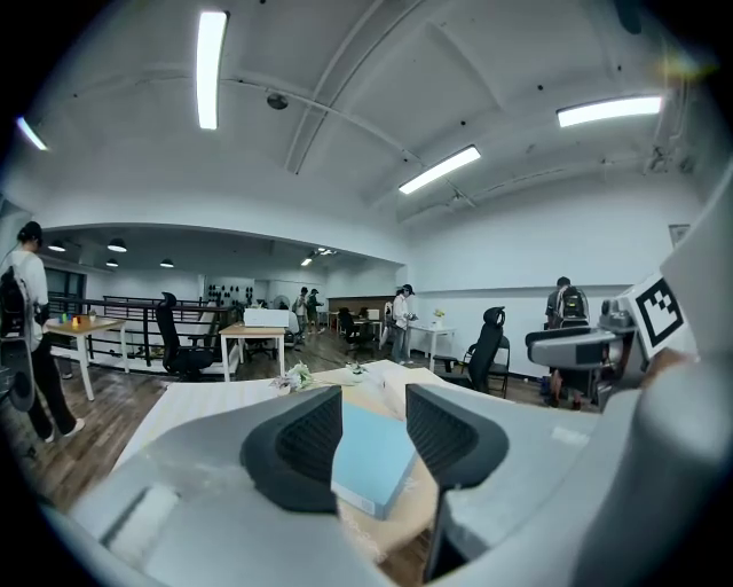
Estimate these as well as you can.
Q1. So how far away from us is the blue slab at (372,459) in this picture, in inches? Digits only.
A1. 10.7

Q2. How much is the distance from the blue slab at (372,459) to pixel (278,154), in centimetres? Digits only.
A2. 357.3

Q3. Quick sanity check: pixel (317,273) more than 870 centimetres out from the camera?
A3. No.

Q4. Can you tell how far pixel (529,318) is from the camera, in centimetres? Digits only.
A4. 210.5

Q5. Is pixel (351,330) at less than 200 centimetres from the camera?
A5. No.

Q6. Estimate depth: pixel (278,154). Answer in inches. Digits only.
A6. 83.2

